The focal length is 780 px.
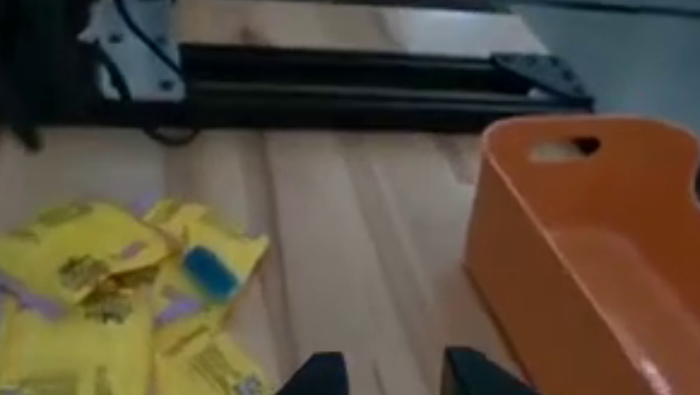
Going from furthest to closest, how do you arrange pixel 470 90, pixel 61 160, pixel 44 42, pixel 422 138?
pixel 470 90, pixel 422 138, pixel 61 160, pixel 44 42

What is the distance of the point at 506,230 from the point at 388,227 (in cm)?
9.1

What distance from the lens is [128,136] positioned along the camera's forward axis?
47.8cm

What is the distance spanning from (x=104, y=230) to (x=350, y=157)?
177mm

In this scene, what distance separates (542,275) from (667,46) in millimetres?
2793

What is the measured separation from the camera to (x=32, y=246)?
14.68 inches

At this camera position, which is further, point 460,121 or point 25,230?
point 460,121

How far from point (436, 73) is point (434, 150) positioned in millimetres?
78

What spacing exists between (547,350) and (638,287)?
11.7 cm

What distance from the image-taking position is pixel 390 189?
0.490 meters

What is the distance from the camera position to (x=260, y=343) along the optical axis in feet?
1.224

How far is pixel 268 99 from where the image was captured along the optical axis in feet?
1.669

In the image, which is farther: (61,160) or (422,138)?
(422,138)

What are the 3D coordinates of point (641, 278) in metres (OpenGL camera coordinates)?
(0.168, -0.047, -0.461)

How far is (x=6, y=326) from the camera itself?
0.339 meters

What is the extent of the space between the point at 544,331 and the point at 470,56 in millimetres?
293

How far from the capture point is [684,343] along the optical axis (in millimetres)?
428

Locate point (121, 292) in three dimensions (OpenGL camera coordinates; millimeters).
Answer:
(-109, -45, -364)

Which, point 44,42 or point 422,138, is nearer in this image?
point 44,42

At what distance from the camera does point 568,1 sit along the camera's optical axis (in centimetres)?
303.0

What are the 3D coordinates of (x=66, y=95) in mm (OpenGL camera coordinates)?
(-76, 27, -205)

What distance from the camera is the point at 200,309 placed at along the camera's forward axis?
37.4cm

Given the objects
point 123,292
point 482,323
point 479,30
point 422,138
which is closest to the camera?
point 123,292
